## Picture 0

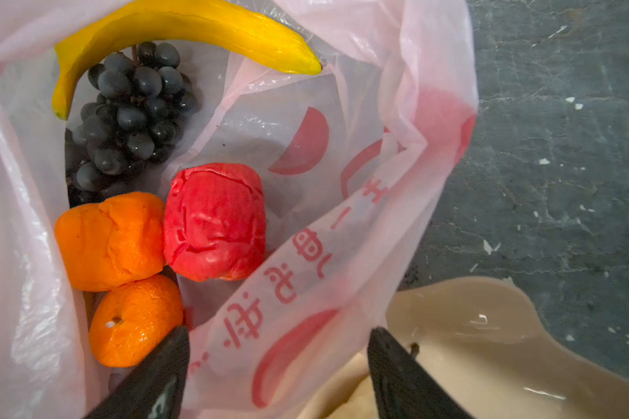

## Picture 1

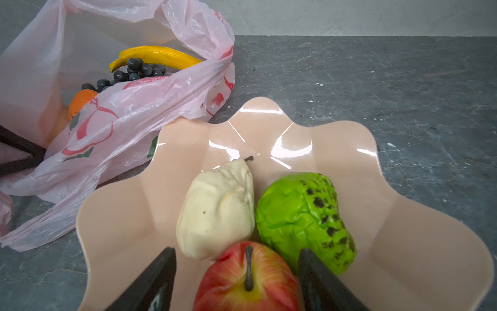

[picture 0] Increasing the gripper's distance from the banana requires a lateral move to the right.
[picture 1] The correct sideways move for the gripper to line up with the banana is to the left.
